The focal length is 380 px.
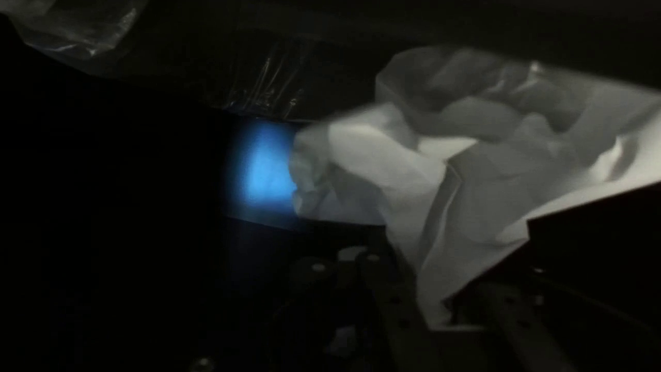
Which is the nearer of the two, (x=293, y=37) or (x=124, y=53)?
(x=124, y=53)

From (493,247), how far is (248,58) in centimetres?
32.9

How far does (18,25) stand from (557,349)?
24.2 centimetres

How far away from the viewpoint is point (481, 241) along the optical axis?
0.415 ft

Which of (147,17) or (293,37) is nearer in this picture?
(147,17)

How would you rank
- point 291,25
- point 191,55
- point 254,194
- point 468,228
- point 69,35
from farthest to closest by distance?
point 254,194, point 291,25, point 191,55, point 69,35, point 468,228

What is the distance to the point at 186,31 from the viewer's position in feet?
0.89

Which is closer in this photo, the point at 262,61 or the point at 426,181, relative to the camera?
the point at 426,181

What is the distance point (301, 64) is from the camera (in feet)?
1.31

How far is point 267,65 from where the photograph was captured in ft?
1.29

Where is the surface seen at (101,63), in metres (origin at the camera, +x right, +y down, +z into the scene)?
(-0.131, -0.071, 0.215)

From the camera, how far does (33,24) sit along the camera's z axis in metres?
0.17

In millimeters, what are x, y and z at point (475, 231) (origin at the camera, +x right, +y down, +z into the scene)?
(48, 14, 127)

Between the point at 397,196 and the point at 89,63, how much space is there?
0.19 m

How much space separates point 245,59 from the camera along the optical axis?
38.2 cm

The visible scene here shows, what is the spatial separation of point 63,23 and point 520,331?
0.22 m

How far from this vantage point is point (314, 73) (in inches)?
15.76

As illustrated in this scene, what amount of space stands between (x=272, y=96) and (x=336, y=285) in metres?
0.33

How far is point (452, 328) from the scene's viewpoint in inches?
3.79

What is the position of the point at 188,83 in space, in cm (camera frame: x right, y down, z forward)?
(-12.3, -8.9, 32.3)

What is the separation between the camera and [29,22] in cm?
17.1

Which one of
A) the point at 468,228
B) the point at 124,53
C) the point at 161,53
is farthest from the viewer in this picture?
the point at 161,53

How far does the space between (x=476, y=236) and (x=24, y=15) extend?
8.20 inches
